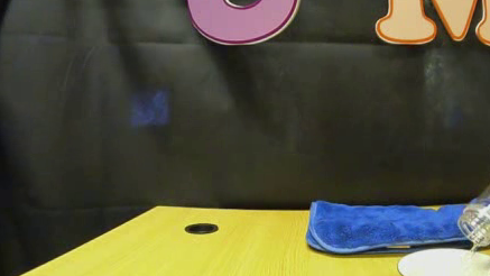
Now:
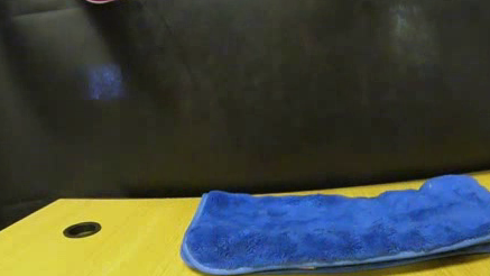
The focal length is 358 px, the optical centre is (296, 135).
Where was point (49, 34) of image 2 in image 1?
[171, 63]
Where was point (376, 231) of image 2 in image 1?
[449, 223]
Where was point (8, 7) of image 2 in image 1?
[129, 32]
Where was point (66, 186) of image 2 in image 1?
[167, 195]
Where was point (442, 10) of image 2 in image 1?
[488, 73]
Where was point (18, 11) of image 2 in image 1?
[140, 38]
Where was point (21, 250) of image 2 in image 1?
[147, 242]
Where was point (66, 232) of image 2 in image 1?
[187, 230]
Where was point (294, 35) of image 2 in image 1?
[381, 88]
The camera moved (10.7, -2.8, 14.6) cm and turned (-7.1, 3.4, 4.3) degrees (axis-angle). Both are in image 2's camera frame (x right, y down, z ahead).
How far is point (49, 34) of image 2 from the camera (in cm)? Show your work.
Match in image 1: (171, 63)
Lens distortion: too large to triangulate
Depth by eye ≈ 44.3 cm
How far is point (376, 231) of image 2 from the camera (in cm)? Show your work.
Match in image 1: (449, 223)
Lens distortion: too large to triangulate
Depth by eye ≈ 29.0 cm
